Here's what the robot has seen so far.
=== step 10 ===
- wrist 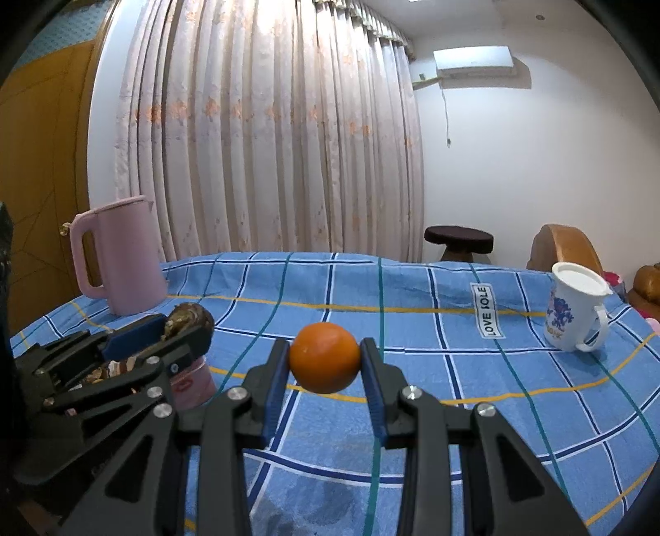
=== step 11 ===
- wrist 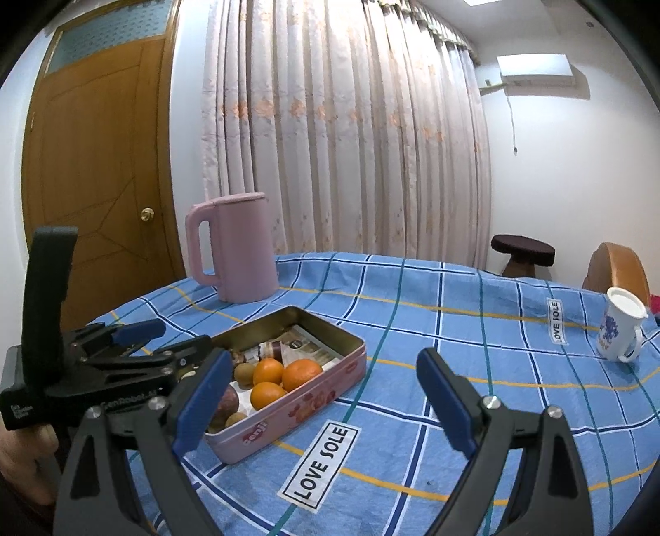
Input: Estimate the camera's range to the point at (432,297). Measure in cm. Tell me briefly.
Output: 41.6 centimeters.
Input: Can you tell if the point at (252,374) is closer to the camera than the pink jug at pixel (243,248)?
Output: yes
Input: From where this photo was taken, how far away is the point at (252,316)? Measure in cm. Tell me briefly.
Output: Approximately 43.4 centimeters.
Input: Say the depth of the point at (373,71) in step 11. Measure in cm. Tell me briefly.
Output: Its depth is about 110.9 centimeters.
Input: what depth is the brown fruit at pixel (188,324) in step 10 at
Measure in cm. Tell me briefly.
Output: About 14.2 centimeters.
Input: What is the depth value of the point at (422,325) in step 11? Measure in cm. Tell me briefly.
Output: It's about 37.3 centimeters away.
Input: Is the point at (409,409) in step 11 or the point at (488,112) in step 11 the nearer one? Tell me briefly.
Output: That's the point at (409,409) in step 11.
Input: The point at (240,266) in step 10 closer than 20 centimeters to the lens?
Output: no
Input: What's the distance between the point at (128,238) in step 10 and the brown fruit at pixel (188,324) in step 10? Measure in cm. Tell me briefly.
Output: Best guess: 34.7 centimeters.
